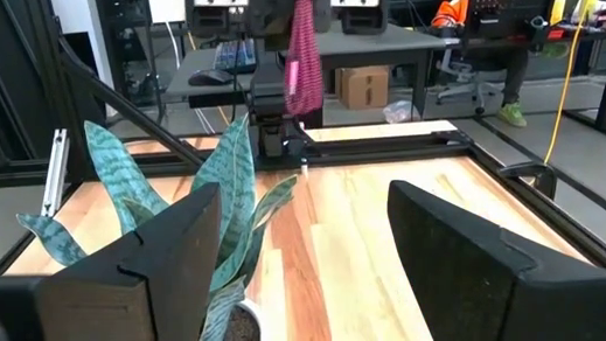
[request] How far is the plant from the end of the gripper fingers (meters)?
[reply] about 0.165 m
